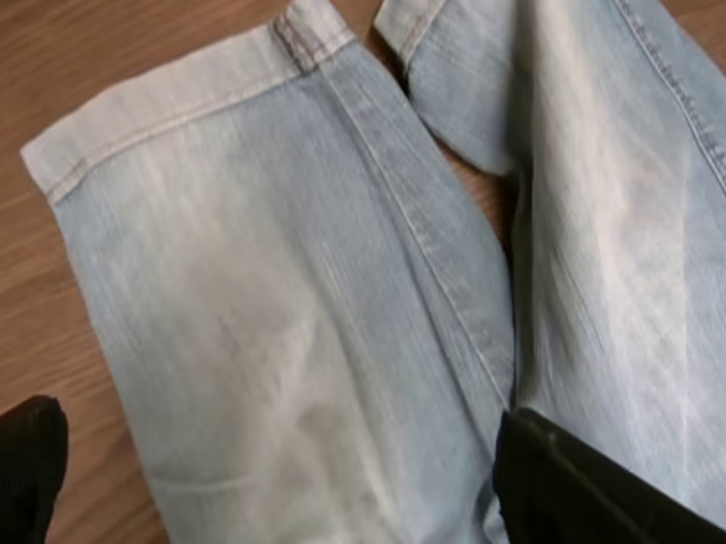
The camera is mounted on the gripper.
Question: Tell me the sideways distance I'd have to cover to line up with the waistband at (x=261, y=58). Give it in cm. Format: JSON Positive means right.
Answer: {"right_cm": -1.4}

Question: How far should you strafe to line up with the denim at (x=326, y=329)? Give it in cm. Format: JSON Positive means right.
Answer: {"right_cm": 2.1}

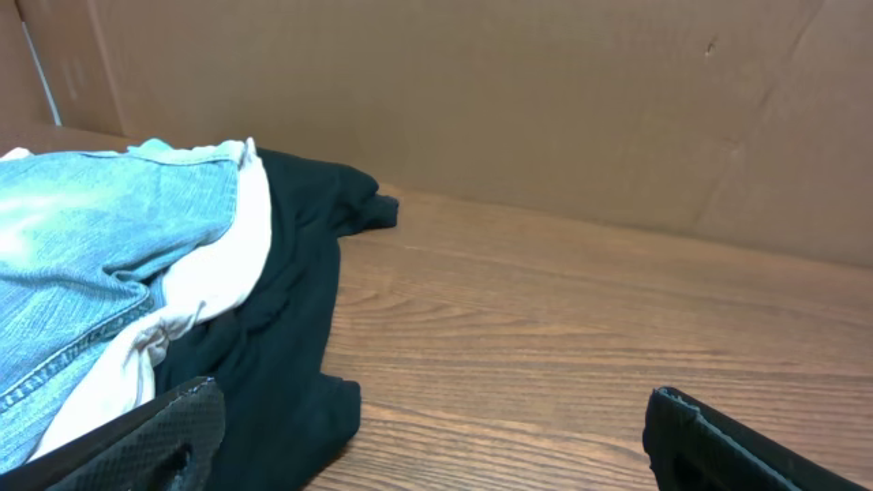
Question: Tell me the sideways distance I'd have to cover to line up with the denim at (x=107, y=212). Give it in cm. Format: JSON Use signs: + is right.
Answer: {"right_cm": -26.0}

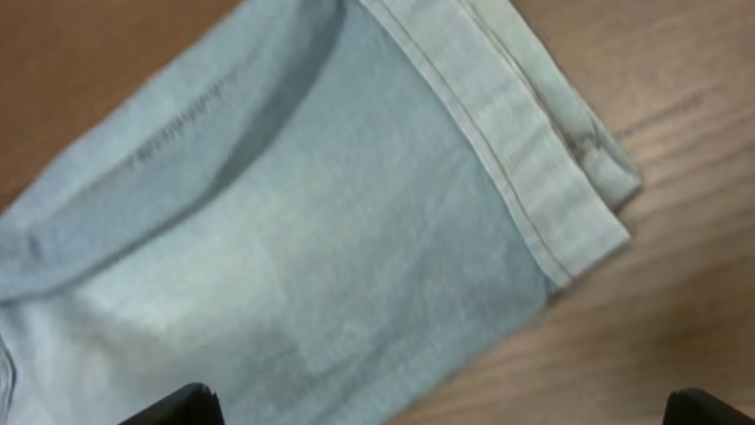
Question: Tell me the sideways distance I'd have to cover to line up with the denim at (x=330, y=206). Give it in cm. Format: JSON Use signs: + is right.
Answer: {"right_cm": -5.7}

